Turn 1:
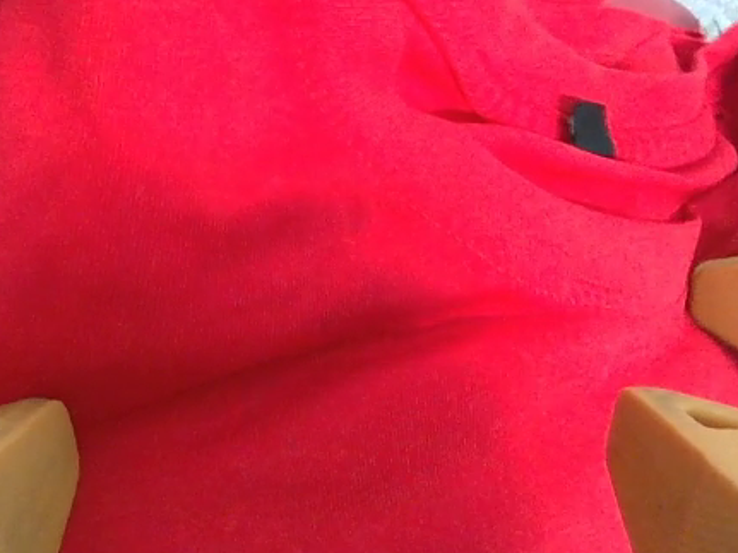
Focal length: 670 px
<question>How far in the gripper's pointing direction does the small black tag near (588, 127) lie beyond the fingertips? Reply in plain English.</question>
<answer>Depth-wise, along the approach, the small black tag near (588, 127) lies in front of the fingers by 3.1 in.</answer>
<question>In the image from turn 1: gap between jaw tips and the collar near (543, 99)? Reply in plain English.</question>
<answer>The collar near (543, 99) sits 3.6 in from the gripper's fingertips.</answer>
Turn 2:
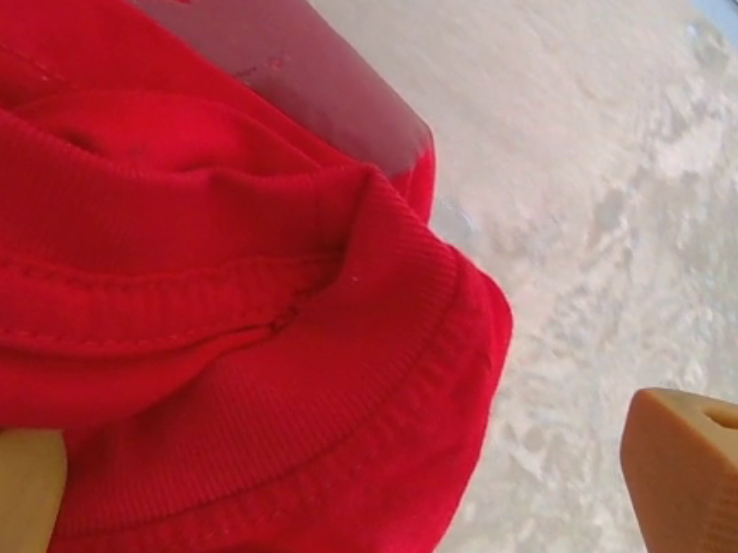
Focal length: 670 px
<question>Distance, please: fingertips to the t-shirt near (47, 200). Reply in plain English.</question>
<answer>Measured at the fingertips, my distance to the t-shirt near (47, 200) is 1.9 in.</answer>
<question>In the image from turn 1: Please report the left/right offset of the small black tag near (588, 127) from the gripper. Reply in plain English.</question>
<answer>The lateral offset of the small black tag near (588, 127) from the gripper fingertips is 2.4 in to the right.</answer>
